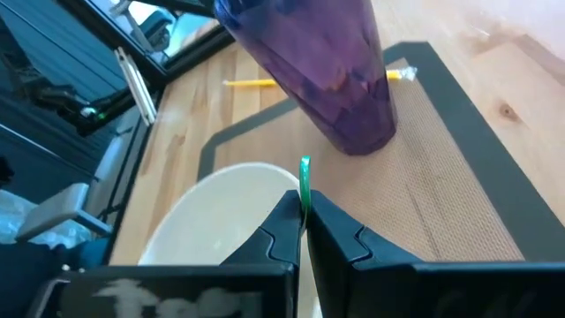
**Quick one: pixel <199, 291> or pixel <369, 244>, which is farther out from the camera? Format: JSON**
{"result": "pixel <369, 244>"}

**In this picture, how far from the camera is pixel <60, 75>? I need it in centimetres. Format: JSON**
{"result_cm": 264.3}

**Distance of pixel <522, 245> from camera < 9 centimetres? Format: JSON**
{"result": false}

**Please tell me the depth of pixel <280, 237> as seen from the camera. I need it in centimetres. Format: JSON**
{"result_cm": 7.0}

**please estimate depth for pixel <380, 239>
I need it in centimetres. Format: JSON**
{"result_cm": 6.8}

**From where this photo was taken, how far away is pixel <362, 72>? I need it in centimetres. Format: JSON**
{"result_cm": 18.5}

